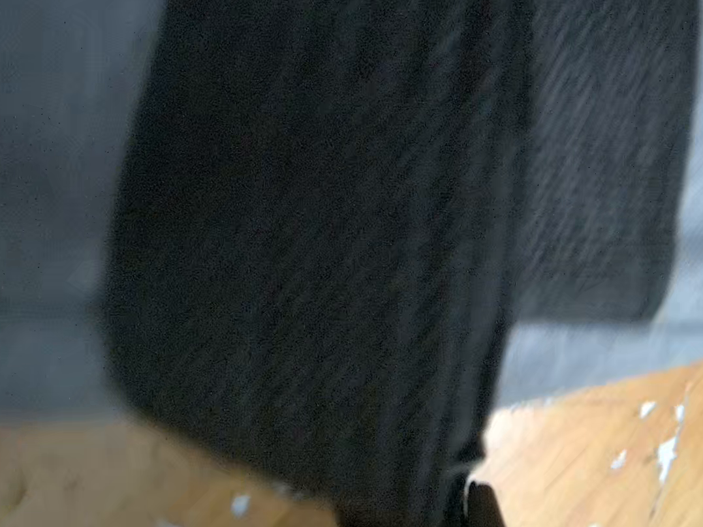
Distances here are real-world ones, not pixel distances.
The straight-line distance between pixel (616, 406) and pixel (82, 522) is 13.8 centimeters.
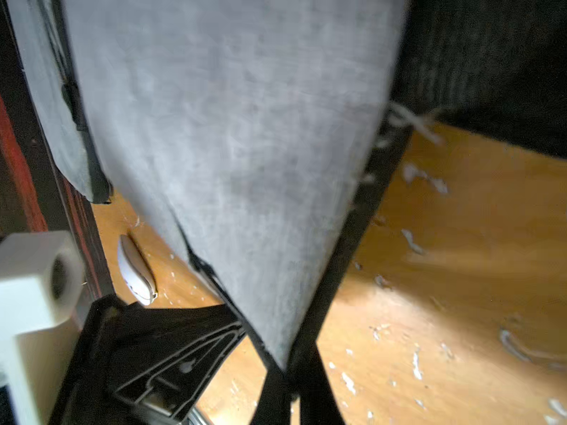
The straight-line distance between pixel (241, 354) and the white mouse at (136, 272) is 21.2 centimeters.
